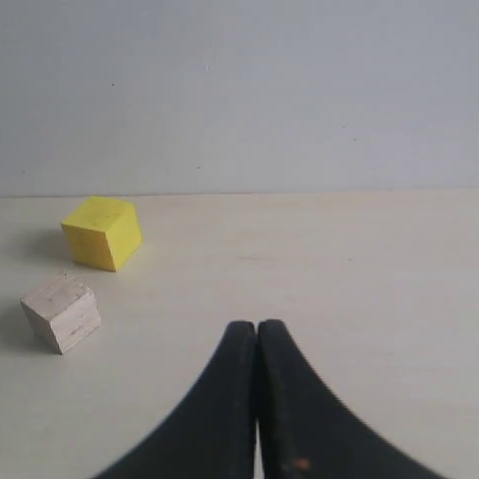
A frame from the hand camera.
Question: Tell me the sideways distance I'd have to cover to line up with the tiny cube at pixel (62,311). (Unit: centimeters)
Answer: Left by 18 cm.

Question: Can you tell how far the tiny cube at pixel (62,311) is from the camera in centimeters?
Answer: 47 cm.

